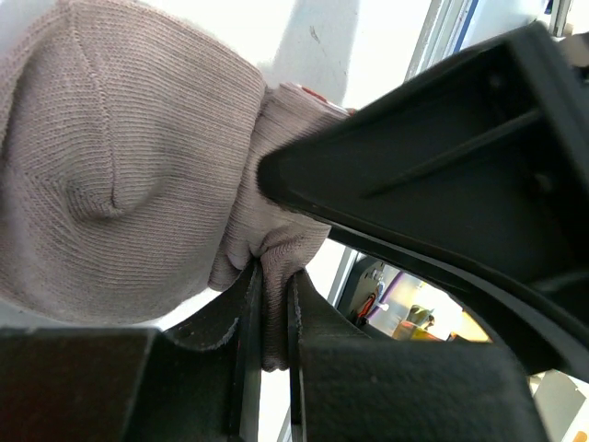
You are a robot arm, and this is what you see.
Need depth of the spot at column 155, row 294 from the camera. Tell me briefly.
Roughly 112 millimetres from the viewpoint.
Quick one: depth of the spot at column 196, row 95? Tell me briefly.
Roughly 93 millimetres.
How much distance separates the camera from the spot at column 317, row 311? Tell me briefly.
The camera is 90 millimetres from the spot at column 317, row 311.
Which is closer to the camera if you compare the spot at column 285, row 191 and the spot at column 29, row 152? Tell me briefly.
The closer one is the spot at column 29, row 152.
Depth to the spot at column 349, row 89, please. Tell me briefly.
It's about 181 millimetres away.
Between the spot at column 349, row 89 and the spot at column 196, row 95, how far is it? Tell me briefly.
I'd say 108 millimetres.
